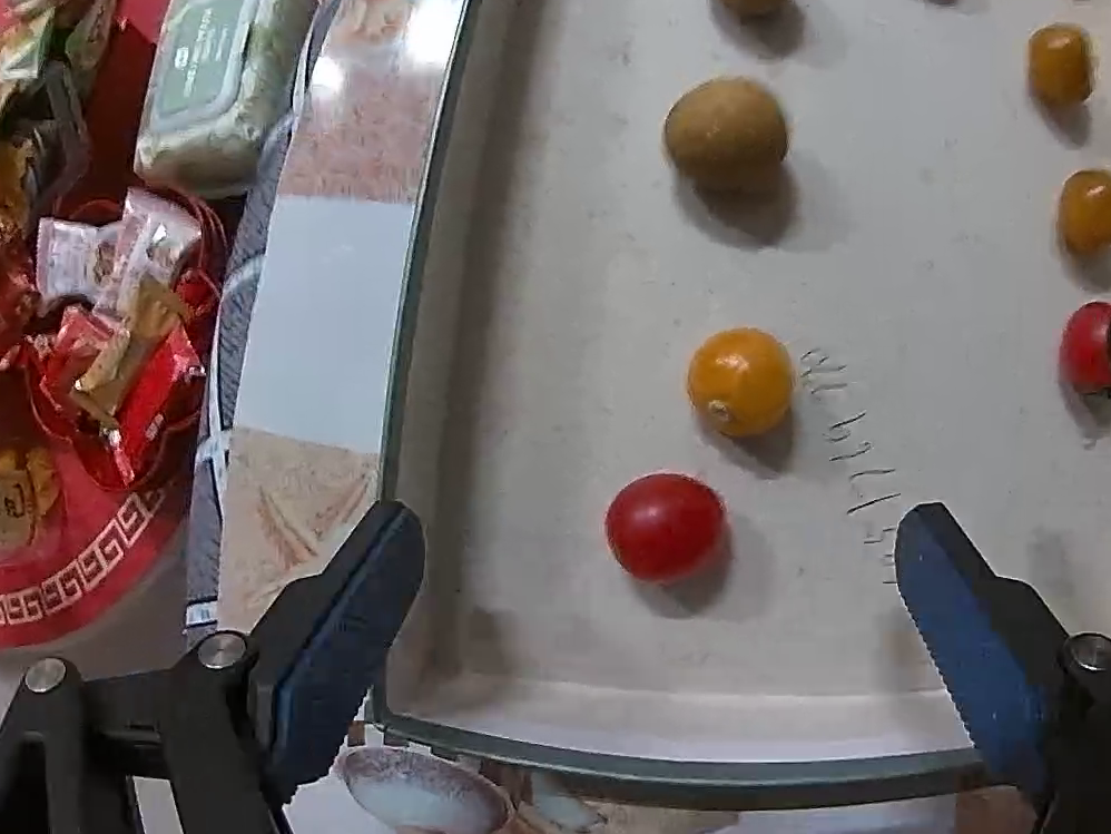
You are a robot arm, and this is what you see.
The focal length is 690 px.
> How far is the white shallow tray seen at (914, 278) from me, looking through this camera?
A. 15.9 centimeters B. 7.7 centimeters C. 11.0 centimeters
A
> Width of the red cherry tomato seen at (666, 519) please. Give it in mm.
23 millimeters
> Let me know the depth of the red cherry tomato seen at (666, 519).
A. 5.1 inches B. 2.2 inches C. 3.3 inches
A
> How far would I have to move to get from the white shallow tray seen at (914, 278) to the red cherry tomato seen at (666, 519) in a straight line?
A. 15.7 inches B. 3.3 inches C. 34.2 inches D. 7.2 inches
B
